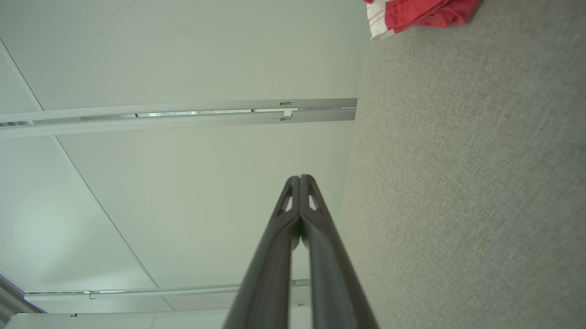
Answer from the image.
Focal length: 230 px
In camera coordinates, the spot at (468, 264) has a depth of sixteen centimetres.
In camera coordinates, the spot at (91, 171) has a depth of seventy-five centimetres.
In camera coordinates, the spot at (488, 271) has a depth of fourteen centimetres.
